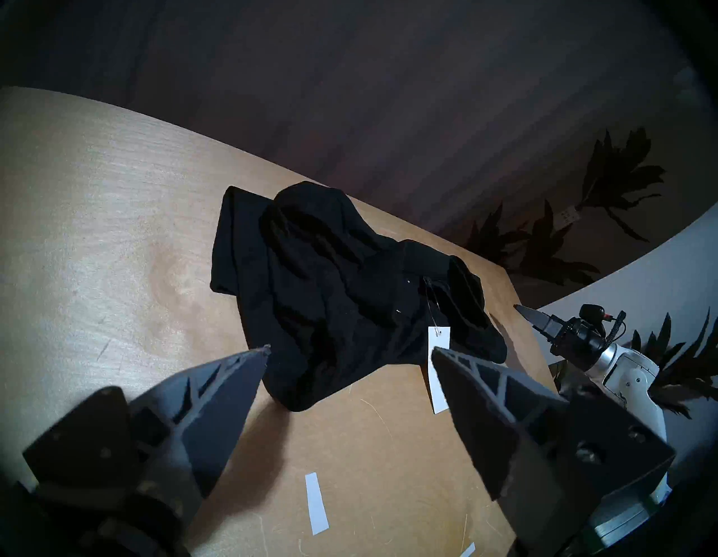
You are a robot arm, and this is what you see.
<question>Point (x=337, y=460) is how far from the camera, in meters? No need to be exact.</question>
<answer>0.21 m</answer>
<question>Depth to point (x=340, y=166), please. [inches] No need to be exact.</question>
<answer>41 in</answer>
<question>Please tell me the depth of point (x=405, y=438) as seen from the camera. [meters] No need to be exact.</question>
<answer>0.27 m</answer>
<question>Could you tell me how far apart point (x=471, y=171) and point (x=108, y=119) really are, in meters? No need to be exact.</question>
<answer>1.27 m</answer>
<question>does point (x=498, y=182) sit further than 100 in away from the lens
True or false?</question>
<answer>False</answer>
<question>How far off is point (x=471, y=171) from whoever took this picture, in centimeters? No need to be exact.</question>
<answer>117 cm</answer>
